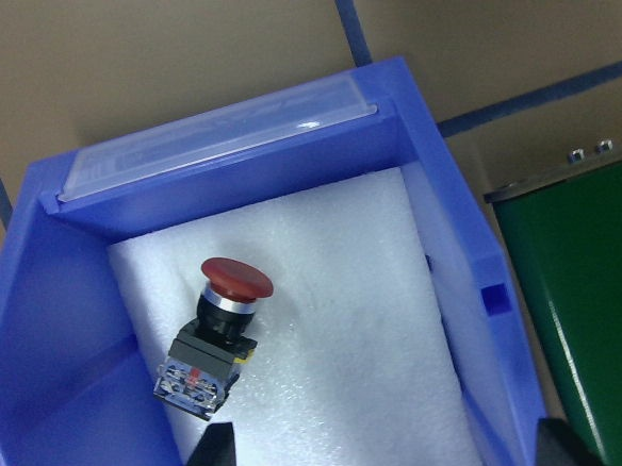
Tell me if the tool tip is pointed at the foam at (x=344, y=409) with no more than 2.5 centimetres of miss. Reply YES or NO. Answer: NO.
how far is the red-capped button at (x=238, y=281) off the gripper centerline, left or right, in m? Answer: Seen from the wrist camera, the red-capped button at (x=238, y=281) is offset from the fingertips by 0.064 metres left.
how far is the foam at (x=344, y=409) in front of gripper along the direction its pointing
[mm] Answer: Moving straight along its axis, the tool tip reaches the level of the foam at (x=344, y=409) after 117 millimetres.
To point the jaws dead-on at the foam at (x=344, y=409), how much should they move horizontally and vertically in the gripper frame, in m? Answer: The alignment correction needed for the foam at (x=344, y=409) in the gripper's own frame is 0.013 metres left and 0.043 metres down.
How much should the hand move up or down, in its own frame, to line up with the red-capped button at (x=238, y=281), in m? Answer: The up/down move of the end effector in its own frame that lines it up with the red-capped button at (x=238, y=281) is 0.036 metres up.
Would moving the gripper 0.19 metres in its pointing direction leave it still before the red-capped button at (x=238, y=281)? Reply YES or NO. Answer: NO.
